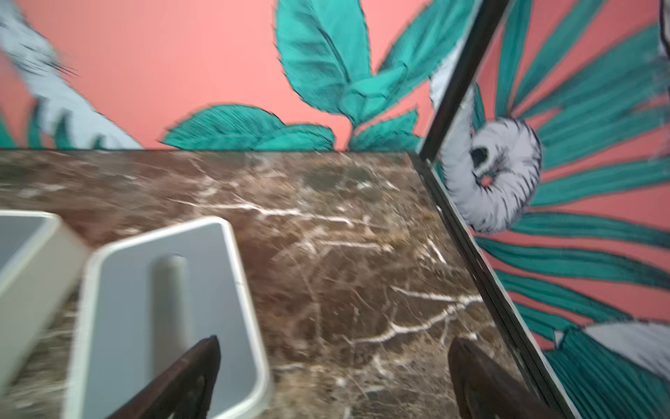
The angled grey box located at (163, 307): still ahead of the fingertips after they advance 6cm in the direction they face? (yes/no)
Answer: yes
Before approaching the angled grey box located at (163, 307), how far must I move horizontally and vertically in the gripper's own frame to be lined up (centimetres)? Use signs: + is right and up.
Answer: (-14.8, -7.0)
